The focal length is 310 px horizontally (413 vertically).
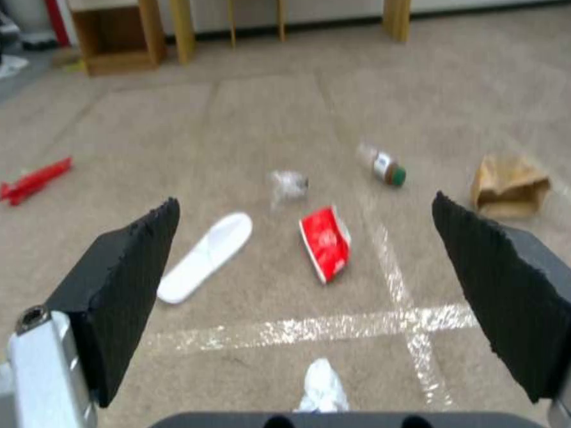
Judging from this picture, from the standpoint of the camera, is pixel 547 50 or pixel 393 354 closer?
pixel 393 354

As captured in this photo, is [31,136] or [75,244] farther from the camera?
[31,136]

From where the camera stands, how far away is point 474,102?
1.274 metres

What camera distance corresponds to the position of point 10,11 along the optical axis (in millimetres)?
2308

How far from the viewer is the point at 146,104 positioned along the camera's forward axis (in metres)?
1.499

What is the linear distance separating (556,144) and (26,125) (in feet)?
6.977

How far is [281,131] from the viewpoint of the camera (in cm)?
121.1

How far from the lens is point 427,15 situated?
7.387 feet

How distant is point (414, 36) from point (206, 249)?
5.962 ft

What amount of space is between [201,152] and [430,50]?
140.6 cm

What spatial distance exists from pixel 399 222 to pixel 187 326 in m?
0.552

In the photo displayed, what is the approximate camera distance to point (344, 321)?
2.049ft

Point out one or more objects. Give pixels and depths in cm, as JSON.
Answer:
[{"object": "slipper", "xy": [206, 257], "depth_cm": 75.9}, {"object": "red wrapper", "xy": [325, 241], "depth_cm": 73.6}]

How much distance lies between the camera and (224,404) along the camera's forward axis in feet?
1.741

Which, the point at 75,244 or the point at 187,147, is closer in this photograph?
the point at 75,244

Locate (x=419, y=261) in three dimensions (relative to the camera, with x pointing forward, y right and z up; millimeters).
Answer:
(718, 309, -83)

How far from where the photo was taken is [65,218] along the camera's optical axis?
3.023ft

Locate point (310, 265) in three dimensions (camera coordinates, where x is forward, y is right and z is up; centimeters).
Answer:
(73.0, 5.9, -9.0)
